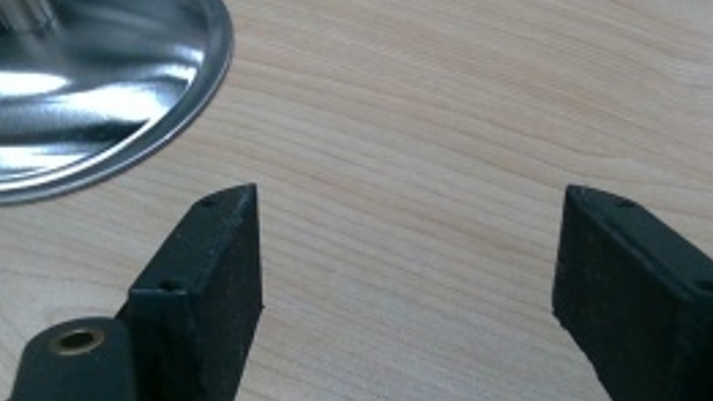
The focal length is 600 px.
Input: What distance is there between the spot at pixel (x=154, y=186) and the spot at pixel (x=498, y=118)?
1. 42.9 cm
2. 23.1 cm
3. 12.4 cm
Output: 3. 12.4 cm
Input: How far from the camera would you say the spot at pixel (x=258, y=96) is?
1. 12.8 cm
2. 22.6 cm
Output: 2. 22.6 cm
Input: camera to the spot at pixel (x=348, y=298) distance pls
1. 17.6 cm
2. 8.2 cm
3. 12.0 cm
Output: 1. 17.6 cm
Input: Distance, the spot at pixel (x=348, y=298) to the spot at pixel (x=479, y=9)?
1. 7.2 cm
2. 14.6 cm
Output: 2. 14.6 cm
